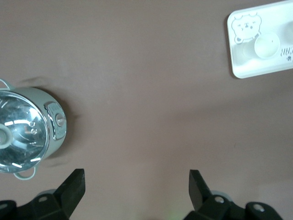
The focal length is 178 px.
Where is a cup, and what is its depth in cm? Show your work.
Pixel: (268, 46)
Opposite edges: (263, 35), (271, 56)
Size in pixels = sqrt((271 - 263)^2 + (56 - 35)^2) = 22 px
Actual size ≈ 7.0 cm
Distance from the camera = focal length * actual size / size in pixels = 178 * 7.0 / 22 = 56.6 cm
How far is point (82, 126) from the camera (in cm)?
63.7
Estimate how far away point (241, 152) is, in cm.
67.2
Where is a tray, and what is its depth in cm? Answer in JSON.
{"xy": [242, 68], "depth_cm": 61.5}
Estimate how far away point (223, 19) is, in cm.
59.2
